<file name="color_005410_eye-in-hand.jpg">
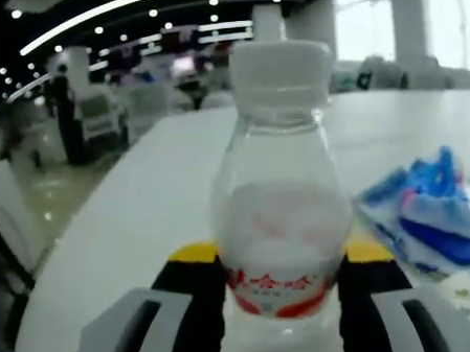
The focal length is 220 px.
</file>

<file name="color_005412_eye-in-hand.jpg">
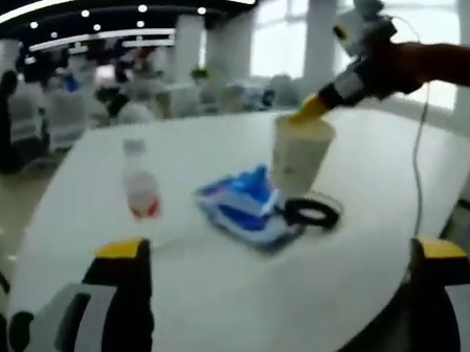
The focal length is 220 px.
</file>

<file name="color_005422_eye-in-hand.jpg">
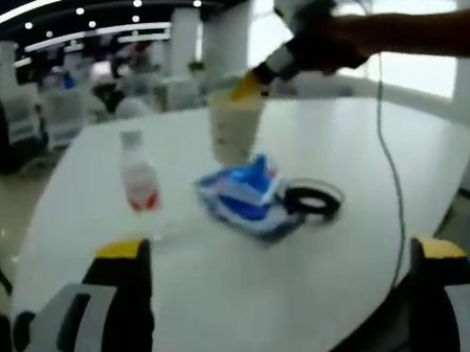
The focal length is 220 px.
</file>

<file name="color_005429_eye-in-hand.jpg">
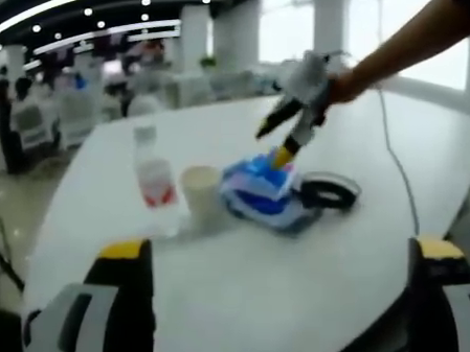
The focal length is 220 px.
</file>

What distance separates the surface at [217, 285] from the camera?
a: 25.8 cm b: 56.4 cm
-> a
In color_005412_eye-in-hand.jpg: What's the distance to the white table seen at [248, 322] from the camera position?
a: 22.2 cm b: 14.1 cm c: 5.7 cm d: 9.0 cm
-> a
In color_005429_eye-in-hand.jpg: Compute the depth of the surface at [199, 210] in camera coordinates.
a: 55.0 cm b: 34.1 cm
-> b
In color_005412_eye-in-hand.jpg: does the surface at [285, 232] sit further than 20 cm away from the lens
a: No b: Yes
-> b
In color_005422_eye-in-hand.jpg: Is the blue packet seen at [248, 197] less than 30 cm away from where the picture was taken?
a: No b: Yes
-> a
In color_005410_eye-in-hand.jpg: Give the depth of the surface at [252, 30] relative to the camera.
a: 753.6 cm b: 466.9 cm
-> b
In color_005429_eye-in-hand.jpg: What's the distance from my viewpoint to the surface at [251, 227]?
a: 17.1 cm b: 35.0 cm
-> b
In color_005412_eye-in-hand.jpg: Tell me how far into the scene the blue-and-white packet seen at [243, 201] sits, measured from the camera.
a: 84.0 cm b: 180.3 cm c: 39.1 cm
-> c
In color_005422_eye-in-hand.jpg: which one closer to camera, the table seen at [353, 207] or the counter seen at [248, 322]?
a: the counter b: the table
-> a
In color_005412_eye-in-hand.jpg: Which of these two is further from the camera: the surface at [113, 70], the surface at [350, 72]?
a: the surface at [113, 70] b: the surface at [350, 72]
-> a
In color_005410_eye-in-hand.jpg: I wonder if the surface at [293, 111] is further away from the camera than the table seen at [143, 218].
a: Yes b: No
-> b
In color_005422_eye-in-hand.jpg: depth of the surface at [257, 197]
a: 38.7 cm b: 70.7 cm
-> a
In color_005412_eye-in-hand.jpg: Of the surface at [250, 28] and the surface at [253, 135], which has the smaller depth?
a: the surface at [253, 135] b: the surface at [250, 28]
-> a
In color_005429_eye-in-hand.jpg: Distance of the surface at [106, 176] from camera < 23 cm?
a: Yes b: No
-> b
